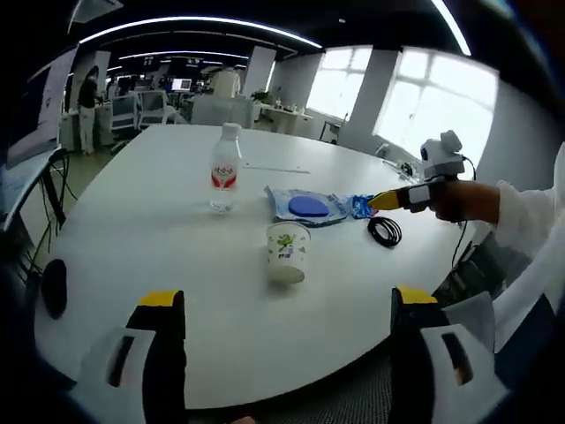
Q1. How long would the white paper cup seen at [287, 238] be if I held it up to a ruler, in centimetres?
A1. 10 cm

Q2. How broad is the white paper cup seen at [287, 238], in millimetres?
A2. 60 mm

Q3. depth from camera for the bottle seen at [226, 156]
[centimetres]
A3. 30 cm

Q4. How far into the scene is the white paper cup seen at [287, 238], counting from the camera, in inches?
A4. 11 in

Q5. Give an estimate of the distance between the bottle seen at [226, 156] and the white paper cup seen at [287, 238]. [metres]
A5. 0.17 m

